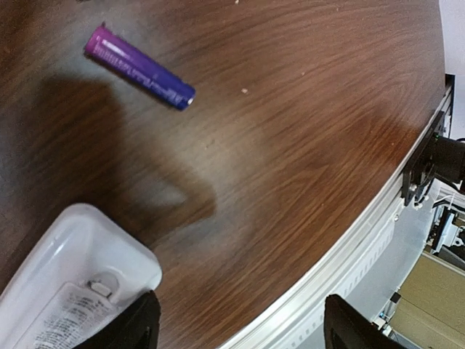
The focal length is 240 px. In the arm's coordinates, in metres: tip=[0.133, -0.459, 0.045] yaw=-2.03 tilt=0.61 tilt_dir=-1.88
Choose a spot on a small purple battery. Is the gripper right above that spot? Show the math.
Small purple battery: at (109, 49)
Spot straight below the gripper: (200, 262)
Gap right in the image ≈ -0.033 m
Gap up in the image ≈ 0.100 m
Image right, in the arm's axes = (cos(yaw), sin(yaw)) = (cos(-2.03), sin(-2.03)) = (-0.443, -0.896)
Image up, in the arm's axes = (-sin(yaw), cos(yaw)) = (0.896, -0.443)
Move = gap right × image right + gap up × image up = -0.033 × (-0.443, -0.896) + 0.100 × (0.896, -0.443) = (0.104, -0.015) m
New position = tip + move = (0.133, -0.459) + (0.104, -0.015) = (0.237, -0.474) m
Distance to move = √(0.104² + (-0.015)²) = 0.105 m
Lined up (within 0.02 m)? 0.105 ≥ 0.02, so no
